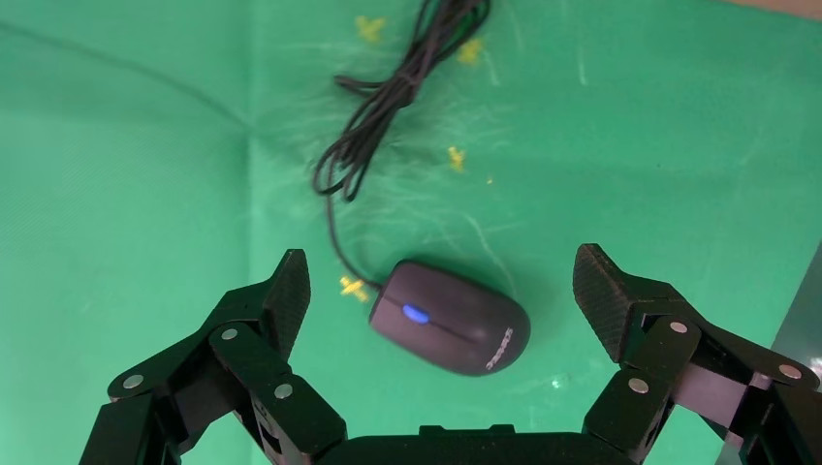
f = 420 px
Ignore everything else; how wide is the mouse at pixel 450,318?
6 cm.
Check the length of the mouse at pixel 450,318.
10 cm.
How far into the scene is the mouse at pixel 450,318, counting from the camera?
26 cm.
